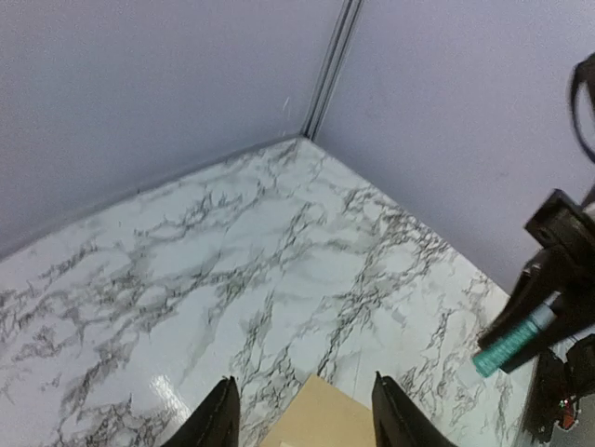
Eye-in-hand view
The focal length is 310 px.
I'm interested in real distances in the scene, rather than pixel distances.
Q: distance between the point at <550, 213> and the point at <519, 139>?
44.6 cm.
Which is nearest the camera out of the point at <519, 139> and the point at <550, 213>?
The point at <550, 213>.
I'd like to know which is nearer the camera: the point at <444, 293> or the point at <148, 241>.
The point at <148, 241>.
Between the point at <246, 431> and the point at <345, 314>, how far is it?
20.9 cm.
